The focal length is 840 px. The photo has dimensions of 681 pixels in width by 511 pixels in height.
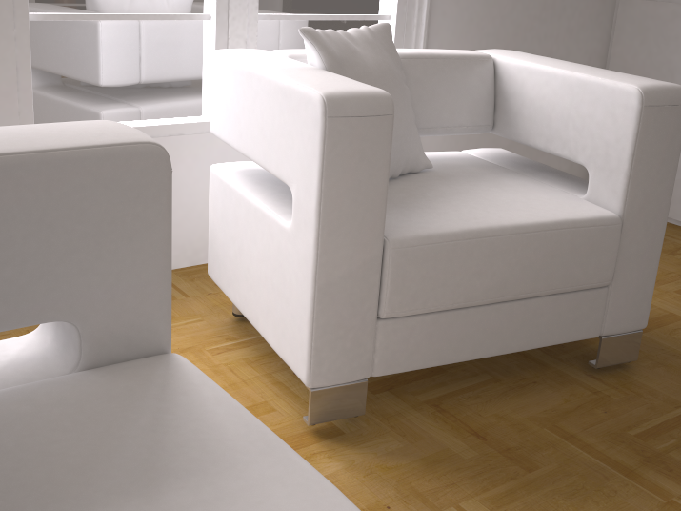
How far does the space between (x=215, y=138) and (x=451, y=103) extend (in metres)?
0.86

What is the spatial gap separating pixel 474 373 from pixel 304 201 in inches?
32.9

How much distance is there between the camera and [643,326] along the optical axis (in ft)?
8.17

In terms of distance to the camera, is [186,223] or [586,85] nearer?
[586,85]

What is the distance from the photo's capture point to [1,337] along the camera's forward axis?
2444 millimetres

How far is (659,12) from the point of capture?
3861 mm

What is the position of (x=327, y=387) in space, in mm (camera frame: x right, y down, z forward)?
(-33, 318, 2057)

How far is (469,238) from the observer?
2076 mm

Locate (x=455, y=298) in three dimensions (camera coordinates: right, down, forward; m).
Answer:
(0.29, 0.11, 2.12)

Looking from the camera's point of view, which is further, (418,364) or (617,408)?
(617,408)

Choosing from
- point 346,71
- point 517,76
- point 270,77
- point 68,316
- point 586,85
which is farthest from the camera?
point 517,76

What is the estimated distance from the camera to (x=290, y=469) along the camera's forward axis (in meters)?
1.05

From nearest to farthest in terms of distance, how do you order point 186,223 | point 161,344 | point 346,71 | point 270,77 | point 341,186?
point 161,344 < point 341,186 < point 270,77 < point 346,71 < point 186,223

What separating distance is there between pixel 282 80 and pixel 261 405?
2.73 feet

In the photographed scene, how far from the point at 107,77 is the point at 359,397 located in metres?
1.37

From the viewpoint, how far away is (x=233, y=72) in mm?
2267

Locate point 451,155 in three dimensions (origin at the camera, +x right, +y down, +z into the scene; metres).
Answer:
(0.37, -0.33, 2.82)

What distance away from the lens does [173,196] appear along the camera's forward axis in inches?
116

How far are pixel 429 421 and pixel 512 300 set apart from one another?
38 centimetres

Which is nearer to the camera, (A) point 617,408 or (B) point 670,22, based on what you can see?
(A) point 617,408

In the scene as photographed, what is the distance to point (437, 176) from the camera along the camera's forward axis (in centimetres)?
252

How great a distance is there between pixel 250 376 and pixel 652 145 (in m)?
1.24

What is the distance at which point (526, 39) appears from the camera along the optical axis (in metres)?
3.76
